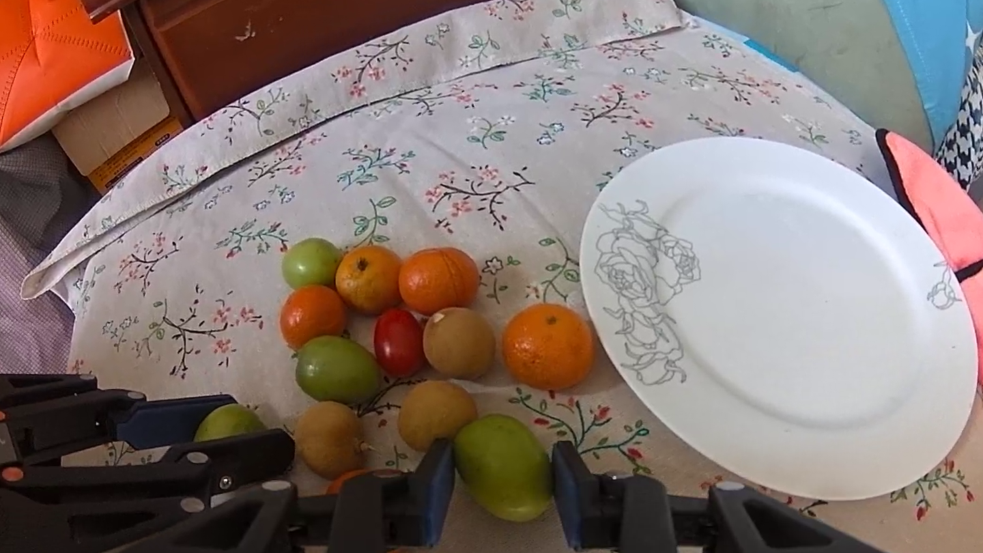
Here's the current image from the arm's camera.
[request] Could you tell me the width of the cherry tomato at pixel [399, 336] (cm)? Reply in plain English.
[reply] Close to 2.0cm.
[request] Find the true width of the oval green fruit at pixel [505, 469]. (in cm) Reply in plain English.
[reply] About 2.4cm.
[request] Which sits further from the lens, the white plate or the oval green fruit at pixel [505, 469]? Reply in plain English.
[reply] Farther: the white plate
